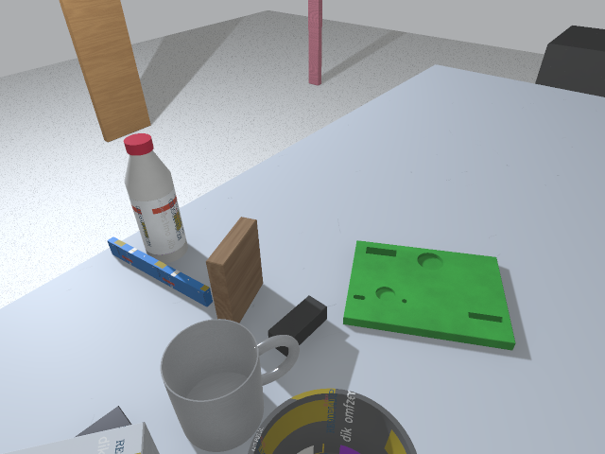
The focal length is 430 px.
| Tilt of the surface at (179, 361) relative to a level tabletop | 89 deg |
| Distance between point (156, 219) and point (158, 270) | 61 mm |
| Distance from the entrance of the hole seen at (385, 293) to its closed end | 4 mm |
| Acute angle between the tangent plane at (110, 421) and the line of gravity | 90 deg |
